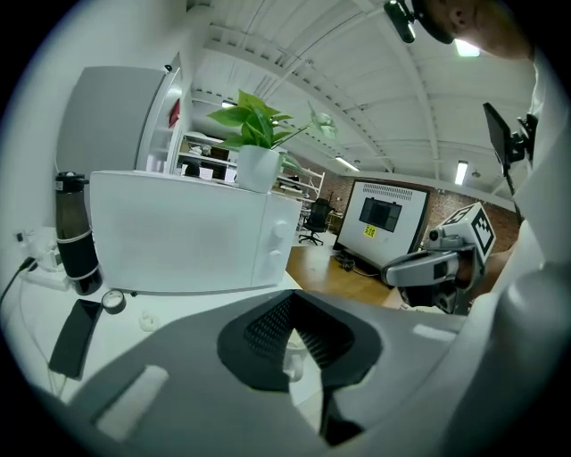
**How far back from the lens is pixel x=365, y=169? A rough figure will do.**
Along the camera's viewing axis, pixel x=365, y=169 is 4.1 m out.

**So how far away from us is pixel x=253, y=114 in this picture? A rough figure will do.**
By my estimate, pixel x=253, y=114 is 0.2 m from the camera.

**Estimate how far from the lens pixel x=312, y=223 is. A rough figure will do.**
The depth of pixel x=312, y=223 is 3.7 m.

